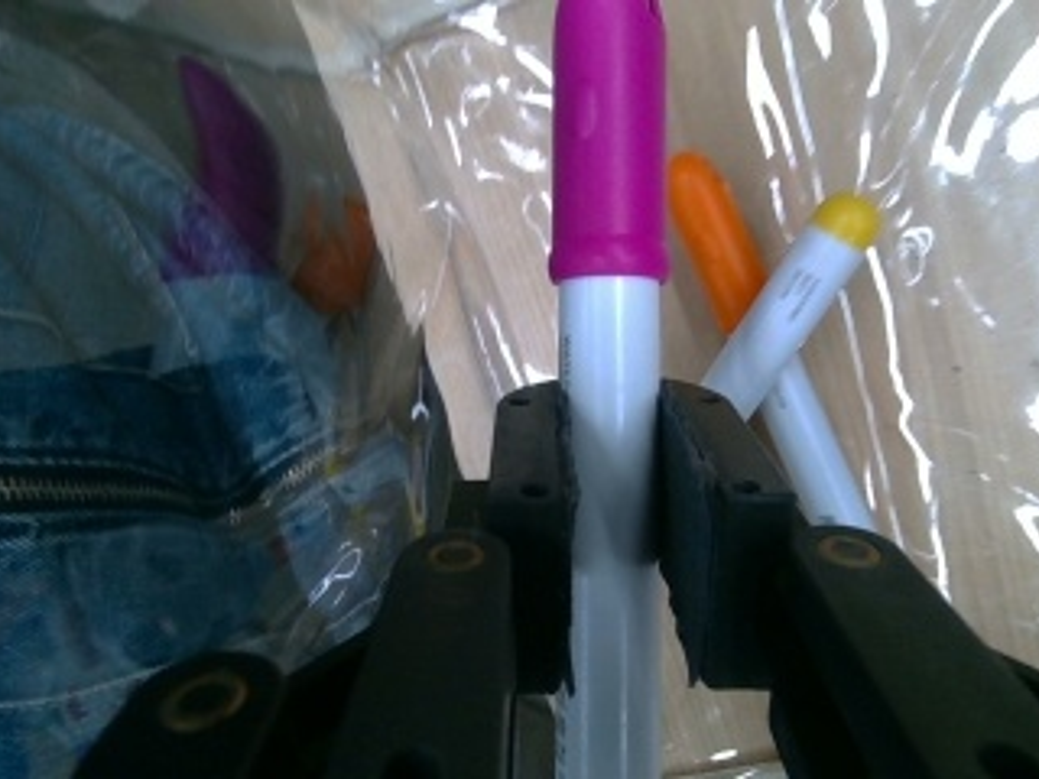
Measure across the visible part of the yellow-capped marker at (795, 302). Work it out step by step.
True size ≈ 1.4 cm
Opposite edges: (768, 284), (819, 319)
Size in the image = √((819 − 768)² + (319 − 284)²) = 62 px
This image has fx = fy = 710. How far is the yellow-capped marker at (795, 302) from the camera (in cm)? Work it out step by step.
Depth = focal length × true size ÷ size in the image = 710 × 1.4 ÷ 62 = 16.0 cm
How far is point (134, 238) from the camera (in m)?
0.256
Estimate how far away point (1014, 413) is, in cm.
18.6
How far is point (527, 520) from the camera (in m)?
0.071
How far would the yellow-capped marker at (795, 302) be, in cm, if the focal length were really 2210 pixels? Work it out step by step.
Depth = focal length × true size ÷ size in the image = 2210 × 1.4 ÷ 62 = 49.9 cm
